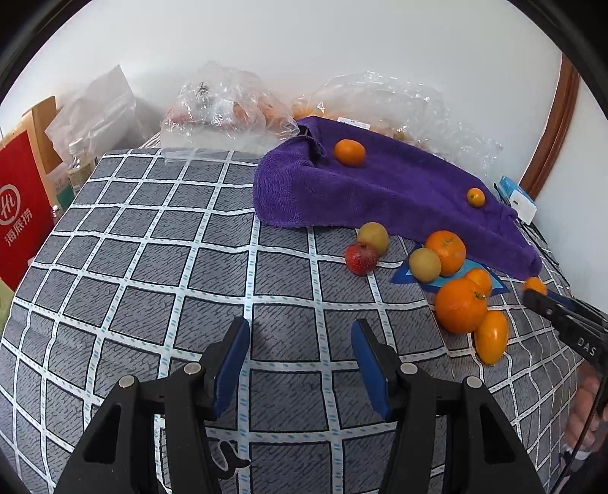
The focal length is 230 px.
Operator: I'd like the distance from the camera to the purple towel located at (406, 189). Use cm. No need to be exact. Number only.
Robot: 26
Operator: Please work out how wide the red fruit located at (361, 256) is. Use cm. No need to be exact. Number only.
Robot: 2
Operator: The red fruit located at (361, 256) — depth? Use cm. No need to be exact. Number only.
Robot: 15
